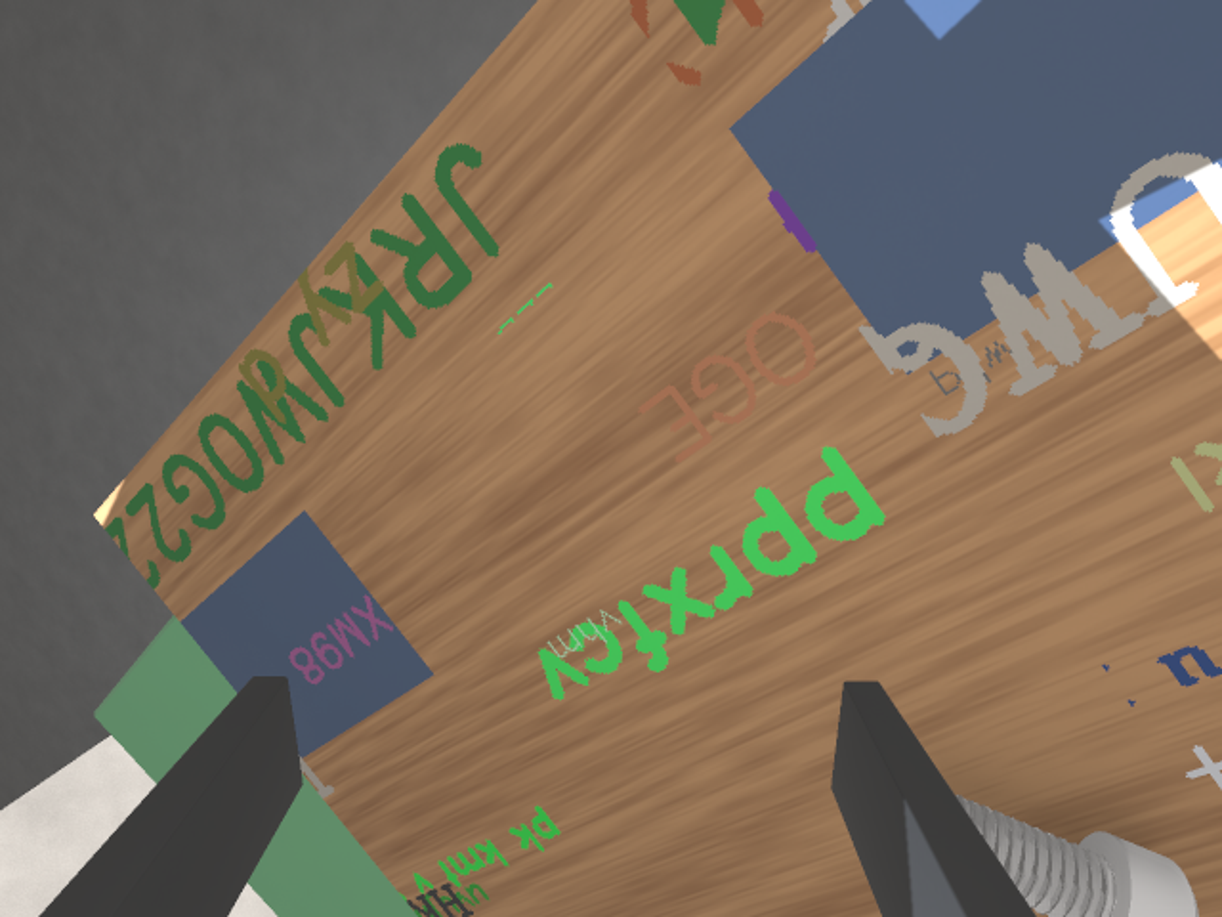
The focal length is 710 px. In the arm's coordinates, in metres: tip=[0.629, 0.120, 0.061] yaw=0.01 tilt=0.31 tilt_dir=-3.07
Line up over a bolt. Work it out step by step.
Bolt: at (1083, 874)
Where the gripper would land: (654, 579)
Gap right in the picture ≈ 0.094 m
Gap up in the picture ≈ -0.042 m
Picture right, in the arm's axes = (cos(yaw), sin(yaw)) = (cos(0.01), sin(0.01)) = (1.000, 0.010)
Picture up, in the arm's axes = (-sin(yaw), cos(yaw)) = (-0.010, 1.000)
Move = gap right × picture right + gap up × picture up = 0.094 × (1.000, 0.010) + (-0.042) × (-0.010, 1.000) = (0.094, -0.041) m
Target = tip + move = (0.629, 0.120) + (0.094, -0.041) = (0.723, 0.079) m
Length of the move = √(0.094² + (-0.041)²) = 0.103 m
Lined up already (within 0.02 m)? 0.103 ≥ 0.02, so no
